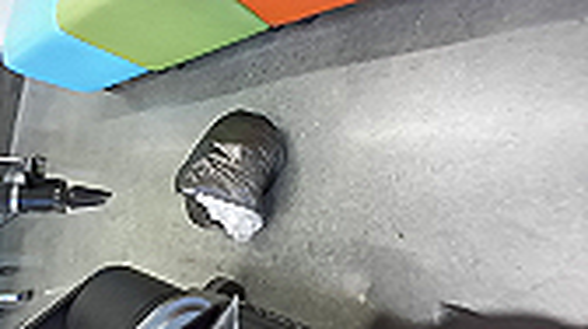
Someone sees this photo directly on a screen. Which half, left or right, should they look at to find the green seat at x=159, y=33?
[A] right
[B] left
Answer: B
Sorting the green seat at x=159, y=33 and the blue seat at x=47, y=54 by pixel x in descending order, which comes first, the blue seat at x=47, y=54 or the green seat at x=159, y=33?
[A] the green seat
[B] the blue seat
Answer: A
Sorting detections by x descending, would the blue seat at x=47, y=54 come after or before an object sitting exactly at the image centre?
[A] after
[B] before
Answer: A
